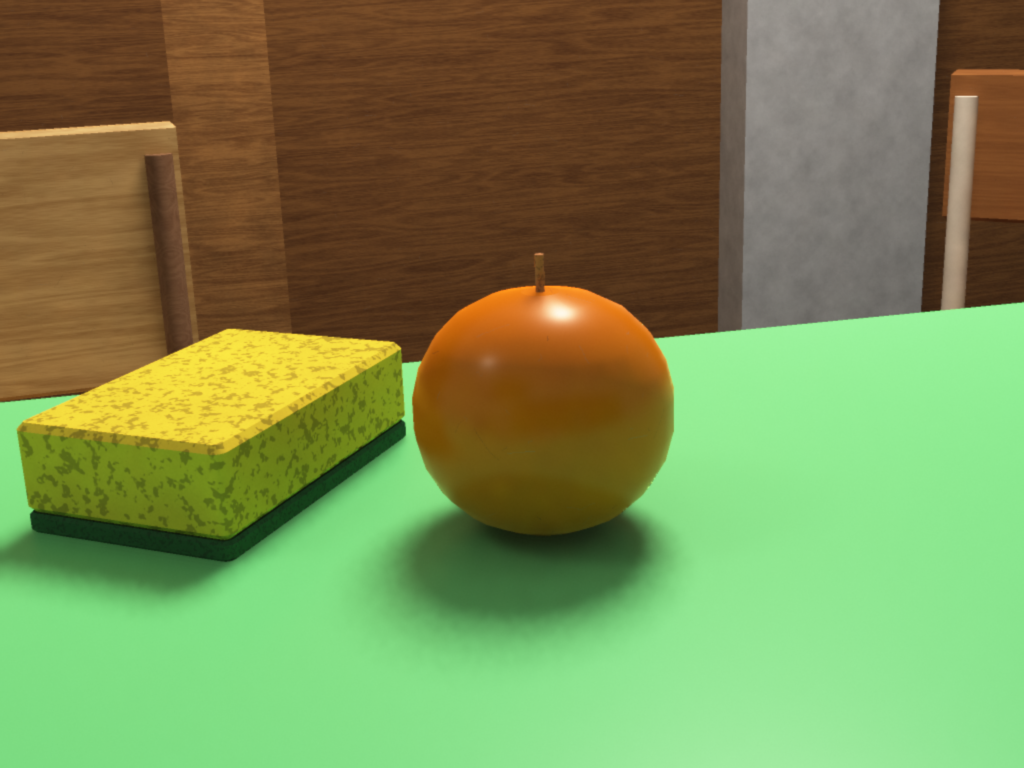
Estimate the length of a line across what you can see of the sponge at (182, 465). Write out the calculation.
Real size ≈ 12.4 cm
Edges: (36, 531), (401, 367)
Apparent size = √((401 − 36)² + (531 − 367)²) = 400 px
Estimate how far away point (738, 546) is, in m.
0.357
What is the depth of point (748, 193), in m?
2.622
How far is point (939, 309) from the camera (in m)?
2.986
